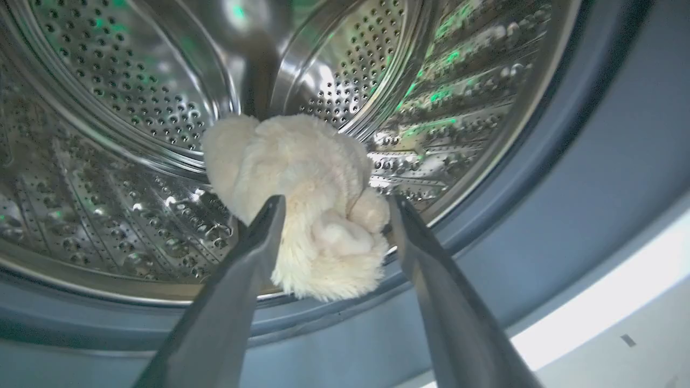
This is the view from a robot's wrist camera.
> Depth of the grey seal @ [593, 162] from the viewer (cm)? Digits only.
14.7
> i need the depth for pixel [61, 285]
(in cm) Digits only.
12.3
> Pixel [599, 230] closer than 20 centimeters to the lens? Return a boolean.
True
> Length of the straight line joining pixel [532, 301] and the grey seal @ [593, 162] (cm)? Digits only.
8.9
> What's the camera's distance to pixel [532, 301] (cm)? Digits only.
15.4
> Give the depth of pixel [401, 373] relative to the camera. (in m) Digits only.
0.161
